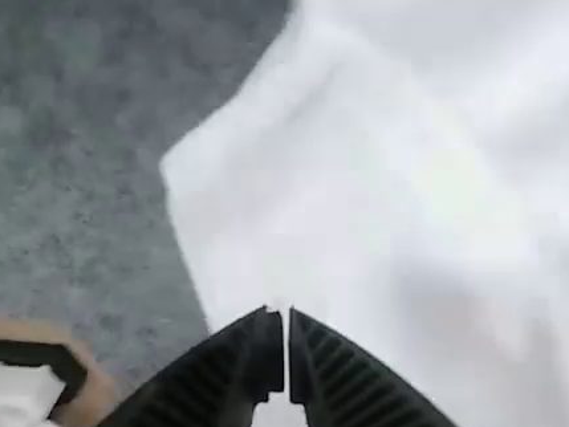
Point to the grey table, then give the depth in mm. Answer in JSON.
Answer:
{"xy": [48, 96], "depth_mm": 154}

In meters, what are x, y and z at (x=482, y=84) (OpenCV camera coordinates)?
(0.046, -0.030, 0.139)

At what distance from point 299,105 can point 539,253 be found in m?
0.074

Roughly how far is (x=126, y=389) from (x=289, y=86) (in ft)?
0.370

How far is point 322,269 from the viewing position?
16.7 centimetres

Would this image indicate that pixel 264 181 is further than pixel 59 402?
No

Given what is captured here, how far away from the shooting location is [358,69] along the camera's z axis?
14.1 centimetres

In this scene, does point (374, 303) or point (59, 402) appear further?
point (59, 402)

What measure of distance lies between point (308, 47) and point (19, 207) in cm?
9.0

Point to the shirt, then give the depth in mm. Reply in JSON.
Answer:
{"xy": [459, 175], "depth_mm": 149}

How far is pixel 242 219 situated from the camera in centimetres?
16.2

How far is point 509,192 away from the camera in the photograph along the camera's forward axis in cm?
15.0

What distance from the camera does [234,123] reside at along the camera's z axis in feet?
0.495

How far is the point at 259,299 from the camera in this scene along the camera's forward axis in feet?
0.569

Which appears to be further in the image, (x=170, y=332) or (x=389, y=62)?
(x=170, y=332)

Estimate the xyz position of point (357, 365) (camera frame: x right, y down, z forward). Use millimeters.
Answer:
(14, 29, 112)

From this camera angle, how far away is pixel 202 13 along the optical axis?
0.460ft

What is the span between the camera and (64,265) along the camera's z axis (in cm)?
17.6

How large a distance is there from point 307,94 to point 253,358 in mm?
64
